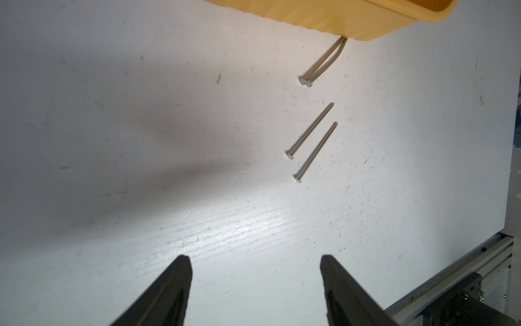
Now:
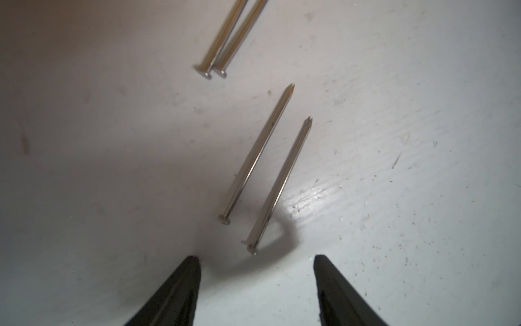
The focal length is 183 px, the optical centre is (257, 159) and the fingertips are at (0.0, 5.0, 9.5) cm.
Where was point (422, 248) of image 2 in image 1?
[370, 218]
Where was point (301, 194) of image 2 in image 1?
[323, 160]
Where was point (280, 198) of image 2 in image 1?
[315, 157]
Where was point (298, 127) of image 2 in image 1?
[331, 124]
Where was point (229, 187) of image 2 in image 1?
[295, 141]
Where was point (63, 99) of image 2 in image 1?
[242, 66]
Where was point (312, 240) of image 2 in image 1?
[322, 188]
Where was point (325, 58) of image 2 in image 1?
[347, 97]
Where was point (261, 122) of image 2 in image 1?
[316, 114]
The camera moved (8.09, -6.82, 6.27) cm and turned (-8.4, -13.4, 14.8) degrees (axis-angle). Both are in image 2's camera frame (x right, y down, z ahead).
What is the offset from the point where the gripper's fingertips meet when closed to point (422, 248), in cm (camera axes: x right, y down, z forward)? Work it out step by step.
Same point in image 1: (370, 218)
Lens distortion: small
With the camera's turn undone = (370, 218) rotated by (8.4, 13.4, -14.8) degrees = (447, 157)
Parallax in y = 157 - 248 = -91 px
Pixels from centre = 157 - 159 = -2 px
Depth = (focal length × move down - pixels from centre × move ahead) / parallax = (183 × (-6.82) - (-2) × 6.27) / (-91) = (-1248.06 - (-12.54)) / (-91) = -1235.52 / (-91) = 13.6 cm
Right of the camera ≈ 12.3 cm
Down from the camera ≈ 6.2 cm
From the fingertips = (right, down, depth) - fingertips = (12.3, 6.2, 13.6) - (0.0, 5.0, 9.5) = (12.3, 1.2, 4.1) cm
Would the fingertips close on that exact spot? no
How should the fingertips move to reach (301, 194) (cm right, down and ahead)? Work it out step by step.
Same point in image 1: (323, 160)
Lens distortion: small
With the camera's turn undone = (323, 160) rotated by (8.4, 13.4, -14.8) degrees = (372, 106)
Parallax in y = 106 - 194 = -88 px
Pixels from centre = 106 - 159 = -53 px
Depth = (focal length × move down - pixels from centre × move ahead) / parallax = (183 × (-6.82) - (-53) × 6.27) / (-88) = (-1248.06 - (-332.31)) / (-88) = -915.75 / (-88) = 10.4 cm
Right of the camera = (x - centre x) × depth / focal length = (301 - 257) × 10.4 / 183 = 2.5 cm
Down from the camera = (y - centre y) × depth / focal length = (194 - 159) × 10.4 / 183 = 2.0 cm
From the fingertips = (right, down, depth) - fingertips = (2.5, 2.0, 10.4) - (0.0, 5.0, 9.5) = (2.5, -3.0, 0.9) cm
Would the fingertips close on that exact spot? no
